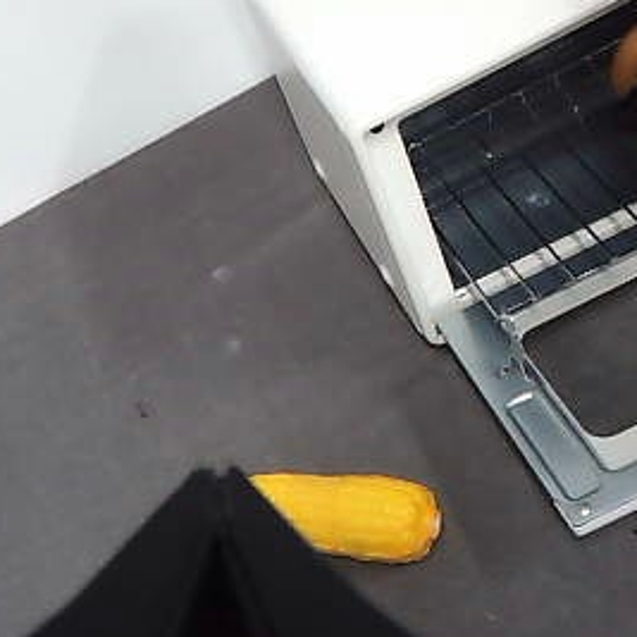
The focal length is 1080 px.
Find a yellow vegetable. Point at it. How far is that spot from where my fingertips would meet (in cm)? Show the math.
Where the fingertips would meet: pixel (224, 546), depth: about 12.3 cm
Yellow vegetable: pixel (359, 516), depth: about 57.3 cm
Ahead = object depth - fingertip depth = 57.3 - 12.3 = 45.0 cm
Right of the fingertips: about 7.5 cm
Down from the fingertips: about 9.2 cm
Total distance = sqrt(ahead^2 + right^2 + down^2) = sqrt(45.0^2 + 7.5^2 + 9.2^2) = 46.5 cm
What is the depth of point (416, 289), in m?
0.61
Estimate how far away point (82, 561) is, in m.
0.67
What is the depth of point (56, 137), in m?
0.91
